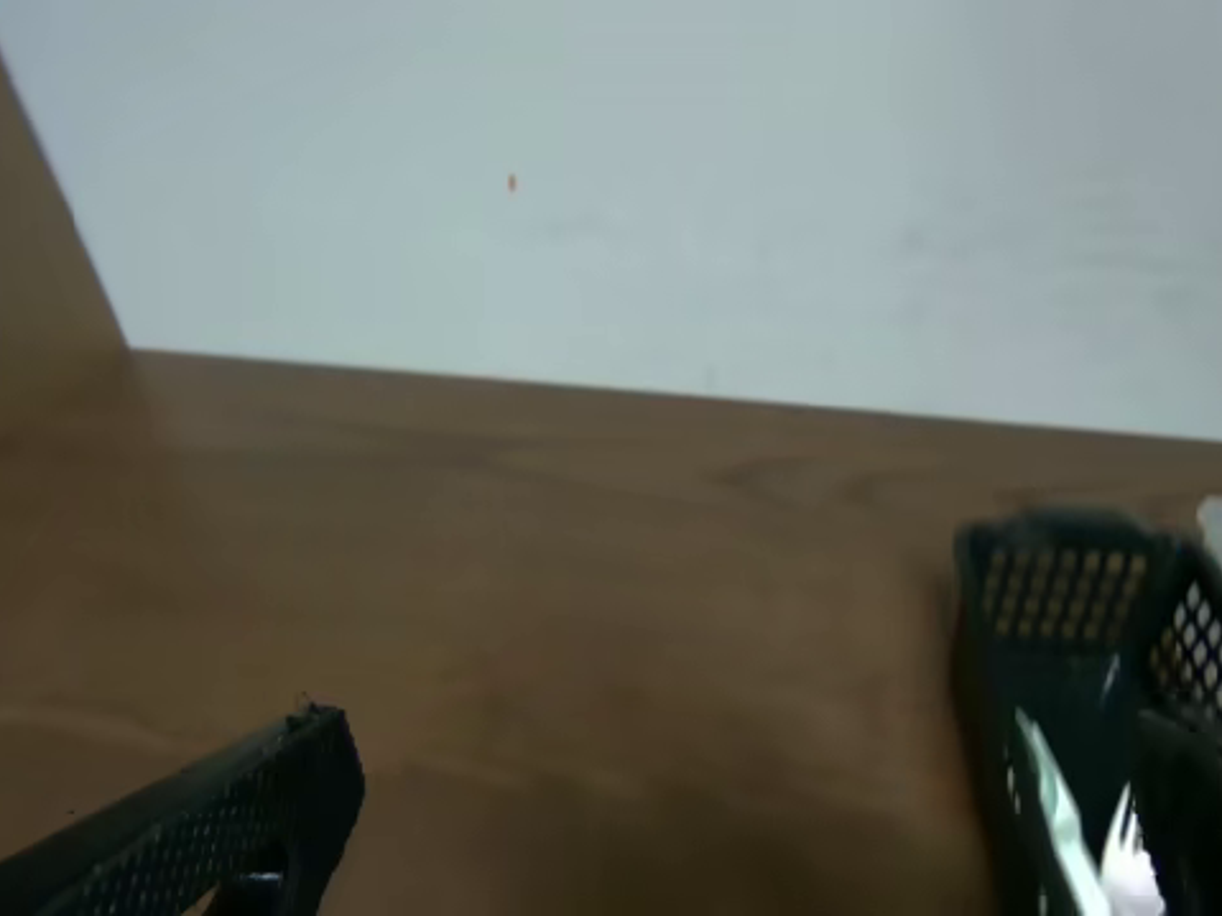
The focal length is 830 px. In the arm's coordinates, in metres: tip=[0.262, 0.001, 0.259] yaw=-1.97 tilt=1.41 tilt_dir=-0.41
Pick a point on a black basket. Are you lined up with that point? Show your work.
Black basket: pixel (1103, 631)
Going straight down, the gripper lands: below the picture
Error right in the picture ≈ 0.213 m
Error up in the picture ≈ 0.252 m
Picture right, in the arm's axes = (cos(yaw), sin(yaw)) = (cos(-1.97), sin(-1.97)) = (-0.389, -0.921)
Picture up, in the arm's axes = (-sin(yaw), cos(yaw)) = (0.921, -0.389)
Move = error right × picture right + error up × picture up = 0.213 × (-0.389, -0.921) + 0.252 × (0.921, -0.389) = (0.149, -0.294) m
Goal = tip + move = (0.262, 0.001) + (0.149, -0.294) = (0.411, -0.293) m
Length of the move = √(0.149² + (-0.294)²) = 0.330 m
Lined up (within 0.02 m)? 0.330 ≥ 0.02, so no
